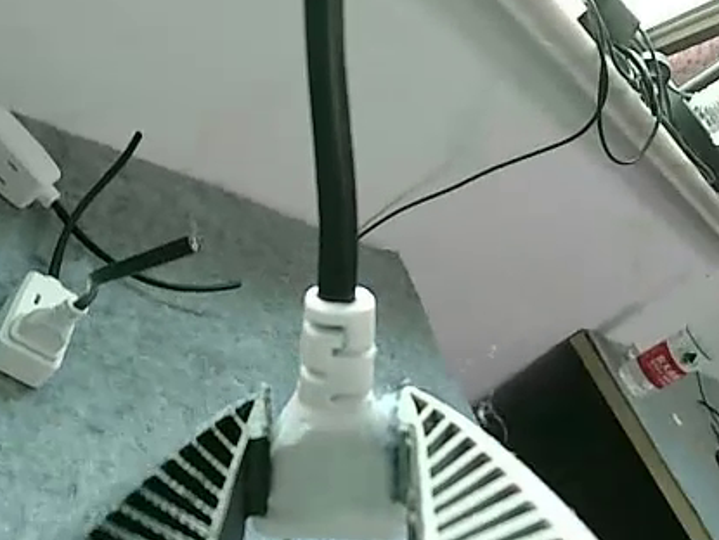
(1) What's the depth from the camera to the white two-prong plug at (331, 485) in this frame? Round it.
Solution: about 12 centimeters
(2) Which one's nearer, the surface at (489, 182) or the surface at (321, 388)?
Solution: the surface at (321, 388)
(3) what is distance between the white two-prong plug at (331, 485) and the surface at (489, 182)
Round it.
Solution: about 57 centimeters
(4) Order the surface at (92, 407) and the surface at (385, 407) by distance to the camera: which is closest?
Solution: the surface at (385, 407)
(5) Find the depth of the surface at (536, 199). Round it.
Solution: about 72 centimeters
